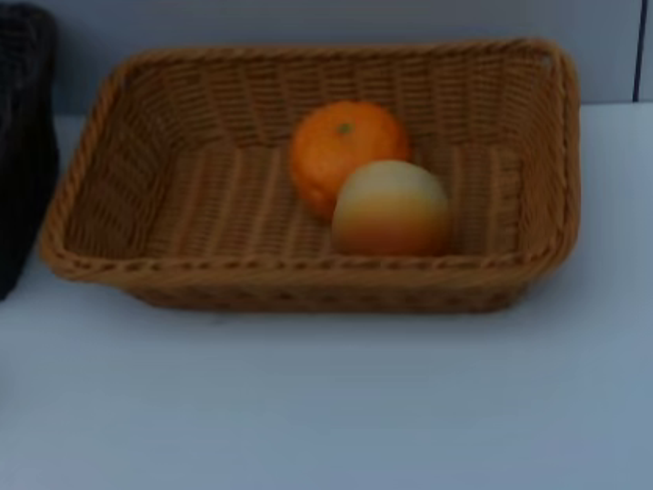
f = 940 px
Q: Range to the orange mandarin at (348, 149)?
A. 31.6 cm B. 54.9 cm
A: B. 54.9 cm
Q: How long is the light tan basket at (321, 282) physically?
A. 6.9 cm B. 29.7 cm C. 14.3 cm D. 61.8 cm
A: B. 29.7 cm
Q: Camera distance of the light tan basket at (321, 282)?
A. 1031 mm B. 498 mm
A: B. 498 mm
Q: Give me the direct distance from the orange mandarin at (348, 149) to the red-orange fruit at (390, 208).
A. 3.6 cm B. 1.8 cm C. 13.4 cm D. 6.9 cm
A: D. 6.9 cm
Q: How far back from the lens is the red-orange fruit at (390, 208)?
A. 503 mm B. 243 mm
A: A. 503 mm
